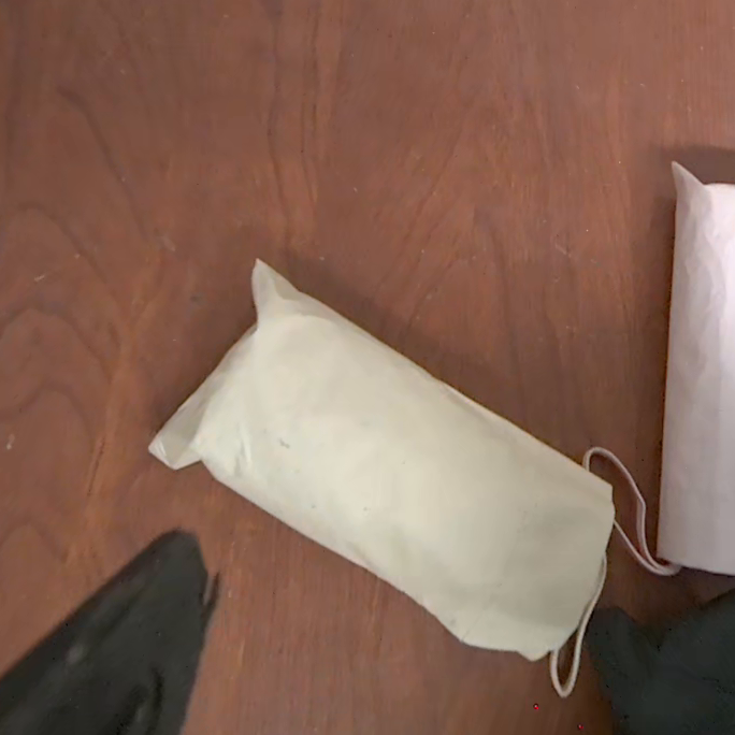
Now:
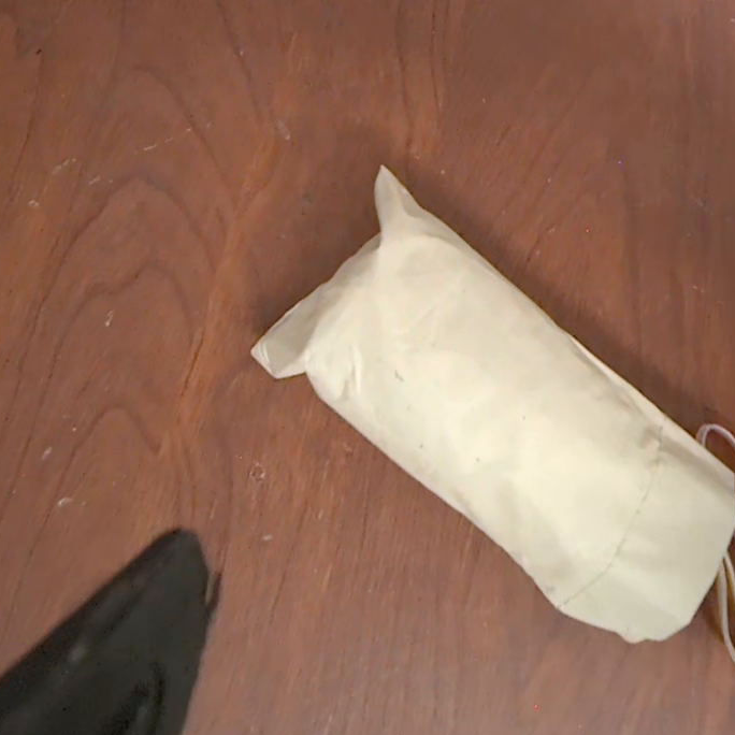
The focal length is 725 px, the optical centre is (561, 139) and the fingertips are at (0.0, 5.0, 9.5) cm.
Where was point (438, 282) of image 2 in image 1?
[315, 353]
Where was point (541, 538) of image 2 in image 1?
[434, 574]
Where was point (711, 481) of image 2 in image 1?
[588, 496]
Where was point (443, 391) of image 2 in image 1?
[327, 452]
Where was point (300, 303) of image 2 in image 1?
[192, 396]
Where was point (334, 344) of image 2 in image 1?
[222, 425]
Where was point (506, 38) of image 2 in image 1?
[371, 131]
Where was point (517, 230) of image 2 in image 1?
[396, 300]
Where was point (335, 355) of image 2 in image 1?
[224, 435]
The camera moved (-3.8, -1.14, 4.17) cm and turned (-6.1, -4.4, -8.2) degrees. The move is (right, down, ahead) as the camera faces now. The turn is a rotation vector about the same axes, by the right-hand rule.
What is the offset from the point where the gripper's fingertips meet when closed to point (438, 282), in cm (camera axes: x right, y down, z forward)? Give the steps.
Match in image 1: (315, 353)
Lens distortion: small
With the camera's turn undone = (315, 353) rotated by (6.1, 4.4, 8.2) degrees = (359, 236)
Disparity in x = 359 - 438 = -79 px
Pixels from centre = 359 - 561 = -202 px
Depth = (focal length * move right - pixels from centre * move ahead) / disparity = (725 * (-3.8) - (-202) * 4.17) / (-79) = (-2755 - (-842.34)) / (-79) = -1912.66 / (-79) = 24.2 cm
Right of the camera ~ -4.1 cm
Down from the camera ~ 4.5 cm
From the fingertips = (right, down, depth) - fingertips = (-4.1, 4.5, 24.2) - (0.0, 5.0, 9.5) = (-4.1, -0.5, 14.7) cm
Is that point where the fingertips would close? no
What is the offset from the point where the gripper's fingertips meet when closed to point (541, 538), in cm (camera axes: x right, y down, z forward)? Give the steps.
Match in image 1: (434, 574)
Lens distortion: small
With the camera's turn undone = (434, 574) rotated by (6.1, 4.4, 8.2) degrees = (445, 454)
Disparity in x = 445 - 541 = -96 px
Pixels from centre = 445 - 561 = -116 px
Depth = (focal length * move right - pixels from centre * move ahead) / disparity = (725 * (-3.8) - (-116) * 4.17) / (-96) = (-2755 - (-483.72)) / (-96) = -2271.28 / (-96) = 23.7 cm
Right of the camera ~ -0.7 cm
Down from the camera ~ 12.2 cm
From the fingertips = (right, down, depth) - fingertips = (-0.7, 12.2, 23.7) - (0.0, 5.0, 9.5) = (-0.7, 7.2, 14.2) cm
Is that point where the fingertips would close? no
